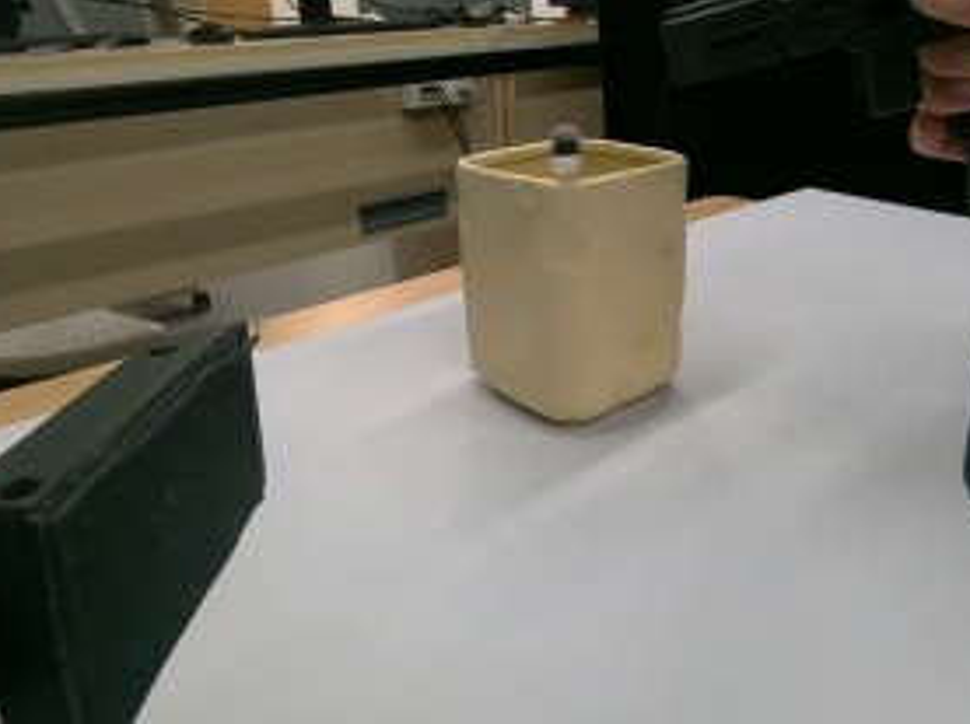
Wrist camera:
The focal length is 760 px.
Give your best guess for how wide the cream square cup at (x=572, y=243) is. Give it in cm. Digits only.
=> 10
